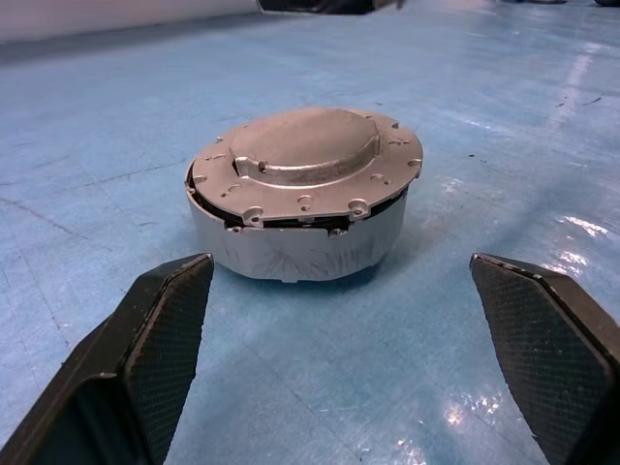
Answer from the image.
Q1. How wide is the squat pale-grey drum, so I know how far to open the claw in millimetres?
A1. About 86 mm, judging by the image.

